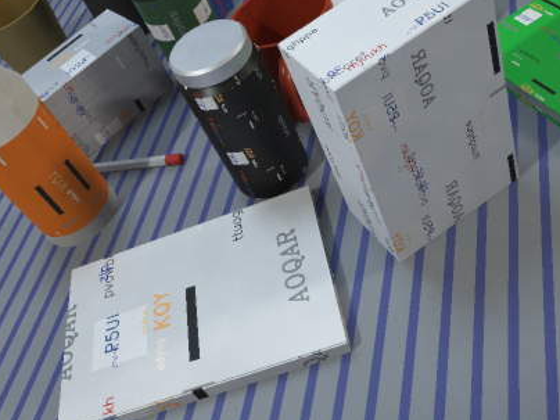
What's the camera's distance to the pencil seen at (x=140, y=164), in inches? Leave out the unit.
24.0
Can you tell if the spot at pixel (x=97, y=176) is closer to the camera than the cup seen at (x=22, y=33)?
yes
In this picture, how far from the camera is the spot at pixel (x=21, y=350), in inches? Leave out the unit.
20.9
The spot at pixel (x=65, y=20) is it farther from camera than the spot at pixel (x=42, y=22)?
yes
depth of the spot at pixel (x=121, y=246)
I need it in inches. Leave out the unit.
22.2
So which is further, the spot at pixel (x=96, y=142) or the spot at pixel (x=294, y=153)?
spot at pixel (x=96, y=142)
